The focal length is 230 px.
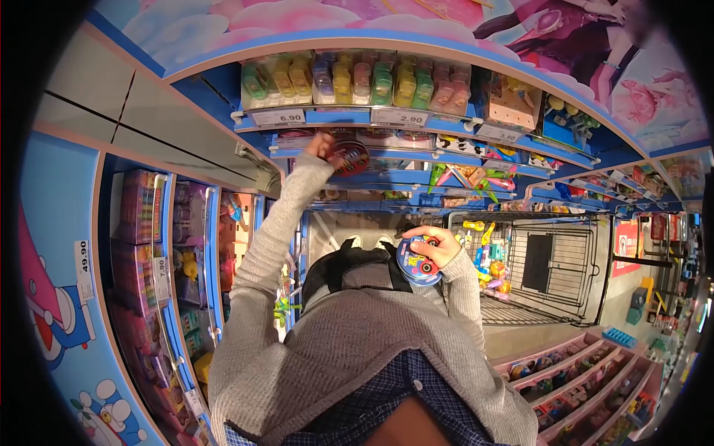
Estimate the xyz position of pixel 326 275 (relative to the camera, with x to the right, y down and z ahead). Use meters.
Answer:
(-0.084, 0.098, 0.429)

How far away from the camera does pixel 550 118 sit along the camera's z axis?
32.8cm

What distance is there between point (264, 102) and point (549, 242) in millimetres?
1164

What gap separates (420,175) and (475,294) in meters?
0.504

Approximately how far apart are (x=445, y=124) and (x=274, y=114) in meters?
0.289

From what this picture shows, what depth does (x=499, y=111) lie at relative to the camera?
1.061 ft

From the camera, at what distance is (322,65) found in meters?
0.274

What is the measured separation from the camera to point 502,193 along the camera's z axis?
795 millimetres

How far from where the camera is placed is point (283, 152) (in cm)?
53.6

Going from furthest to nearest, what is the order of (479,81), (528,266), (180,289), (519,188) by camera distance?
(528,266) > (519,188) > (180,289) > (479,81)

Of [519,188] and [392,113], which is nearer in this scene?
[392,113]

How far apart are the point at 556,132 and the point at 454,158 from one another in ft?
0.939

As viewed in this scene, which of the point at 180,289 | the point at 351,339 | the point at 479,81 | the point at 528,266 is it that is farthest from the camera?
the point at 528,266

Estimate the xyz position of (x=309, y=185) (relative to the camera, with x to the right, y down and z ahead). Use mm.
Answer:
(-101, -65, 366)

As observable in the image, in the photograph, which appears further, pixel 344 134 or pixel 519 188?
pixel 519 188

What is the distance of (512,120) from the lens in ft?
1.072

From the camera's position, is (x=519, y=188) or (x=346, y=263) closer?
(x=346, y=263)

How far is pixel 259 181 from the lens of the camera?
146.3 centimetres

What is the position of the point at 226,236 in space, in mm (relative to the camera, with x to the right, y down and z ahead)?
(-502, 41, 687)

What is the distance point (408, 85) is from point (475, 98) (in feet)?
0.542

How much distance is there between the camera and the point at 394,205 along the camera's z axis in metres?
1.052

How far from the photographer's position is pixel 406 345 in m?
0.208

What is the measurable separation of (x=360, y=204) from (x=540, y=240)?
0.888 meters
